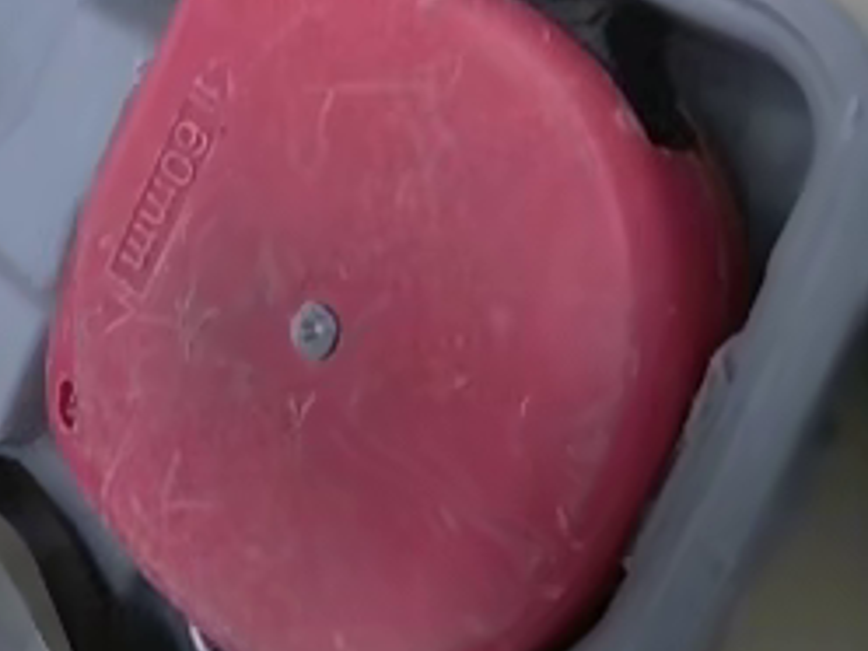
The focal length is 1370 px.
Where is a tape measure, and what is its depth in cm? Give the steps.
Location: (386, 278)
Opposite edges: (219, 645), (530, 6)
Size in pixels = sqrt((530 - 219)^2 + (645 - 6)^2) = 711 px
Actual size ≈ 5.5 cm
Distance from the camera = focal length * actual size / size in pixels = 1370 * 5.5 / 711 = 10.6 cm
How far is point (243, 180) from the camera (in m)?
0.11
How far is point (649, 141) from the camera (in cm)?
9.1
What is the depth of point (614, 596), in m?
0.09
